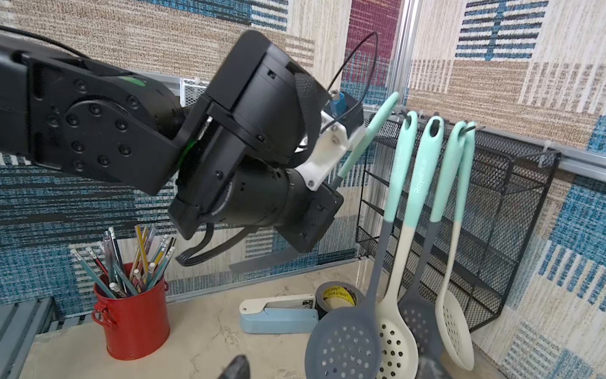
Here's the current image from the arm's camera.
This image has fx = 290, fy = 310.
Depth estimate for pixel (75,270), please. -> roughly 60.7 centimetres
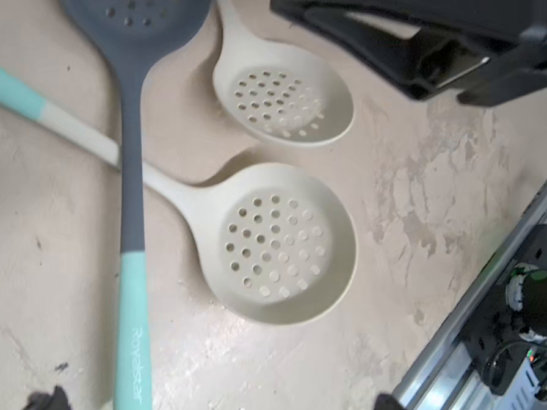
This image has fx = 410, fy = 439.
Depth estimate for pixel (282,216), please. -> roughly 29.0 centimetres
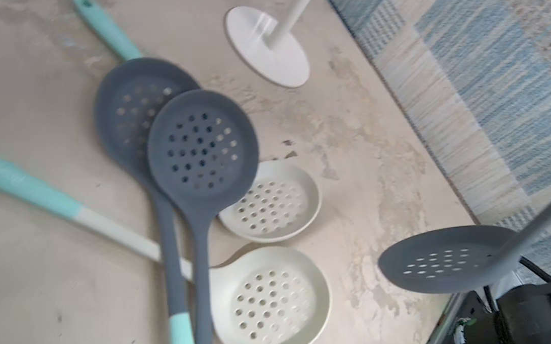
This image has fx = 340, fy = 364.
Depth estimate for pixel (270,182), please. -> roughly 38.3 centimetres
